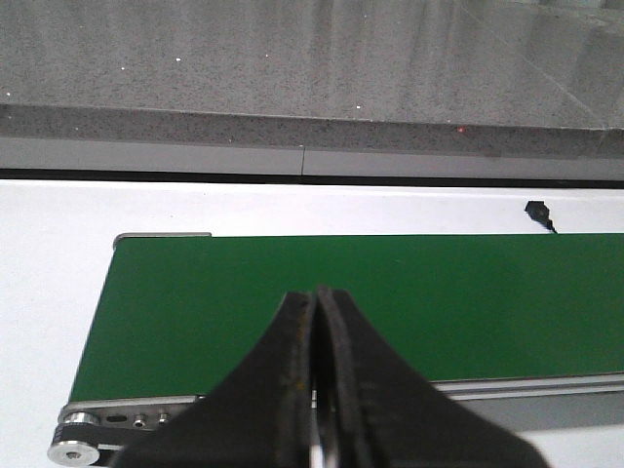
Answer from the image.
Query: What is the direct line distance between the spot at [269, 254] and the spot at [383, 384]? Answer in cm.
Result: around 33.4 cm
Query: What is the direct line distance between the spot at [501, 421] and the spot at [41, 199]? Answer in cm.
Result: around 51.1 cm
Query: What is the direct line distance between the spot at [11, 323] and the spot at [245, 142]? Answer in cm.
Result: around 29.6 cm
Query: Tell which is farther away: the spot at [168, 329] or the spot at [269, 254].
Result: the spot at [269, 254]
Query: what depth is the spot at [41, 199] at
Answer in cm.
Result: around 54.2 cm
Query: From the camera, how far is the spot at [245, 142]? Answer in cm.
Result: around 57.0 cm
